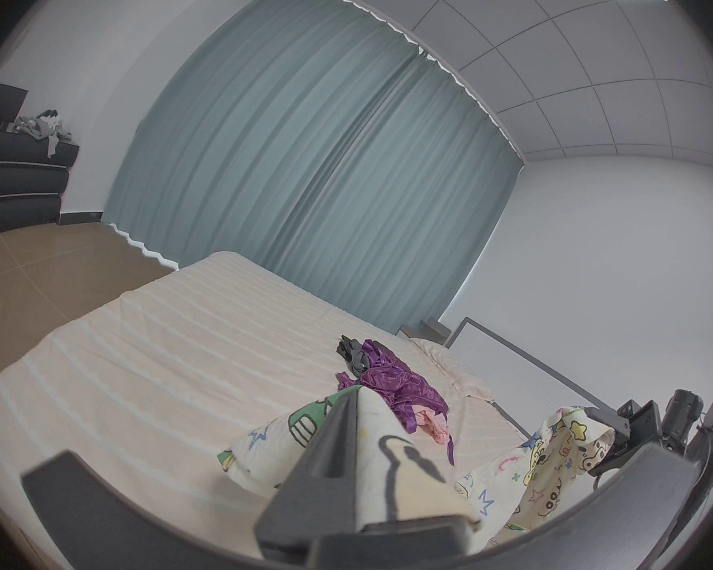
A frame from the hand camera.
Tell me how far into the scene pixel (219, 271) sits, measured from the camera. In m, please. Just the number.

0.86

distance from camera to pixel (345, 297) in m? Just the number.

1.80

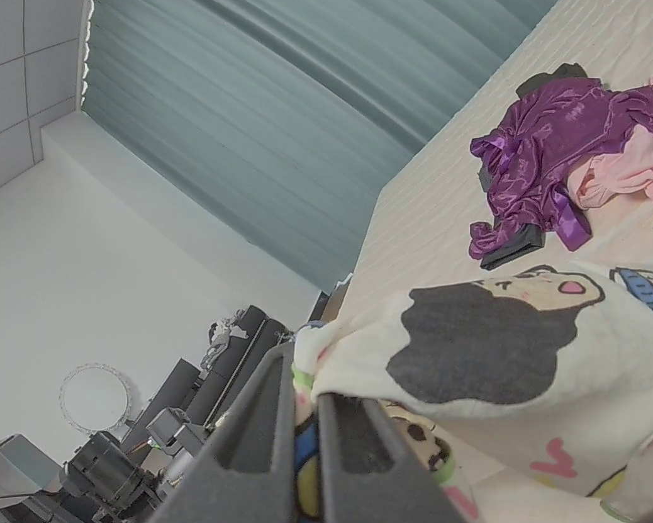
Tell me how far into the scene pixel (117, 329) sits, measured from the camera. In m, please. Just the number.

2.22

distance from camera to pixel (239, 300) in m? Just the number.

2.58

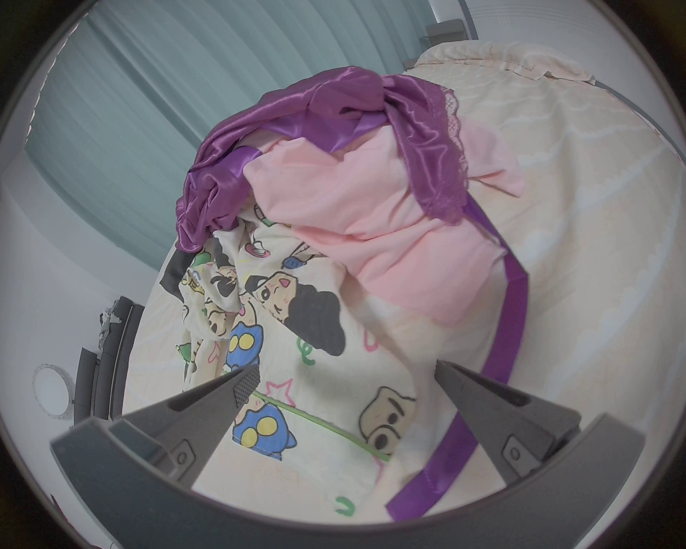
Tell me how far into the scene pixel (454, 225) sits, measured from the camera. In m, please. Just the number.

0.10

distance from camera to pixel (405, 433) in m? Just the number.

0.07

